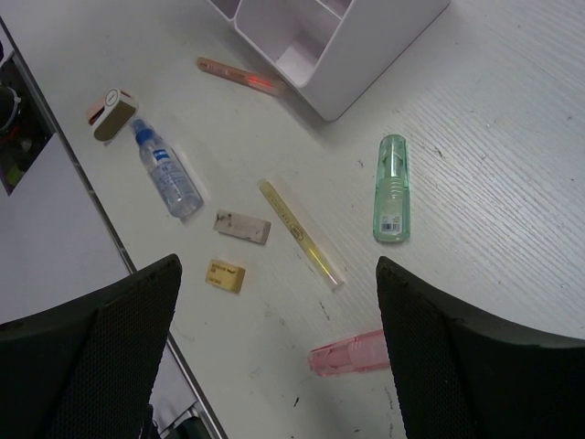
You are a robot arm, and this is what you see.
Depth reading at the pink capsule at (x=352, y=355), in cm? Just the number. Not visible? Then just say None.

26.9

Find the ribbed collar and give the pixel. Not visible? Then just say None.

None

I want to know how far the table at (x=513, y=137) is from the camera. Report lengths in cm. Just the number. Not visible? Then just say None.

25.5

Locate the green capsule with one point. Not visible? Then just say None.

(x=393, y=187)

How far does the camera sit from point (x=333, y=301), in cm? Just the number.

29.3

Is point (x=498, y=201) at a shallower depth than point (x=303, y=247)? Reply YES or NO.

YES

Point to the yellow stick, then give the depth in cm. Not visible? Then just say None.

(x=302, y=233), 30.4 centimeters

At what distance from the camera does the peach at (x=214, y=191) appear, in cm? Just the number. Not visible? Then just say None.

None

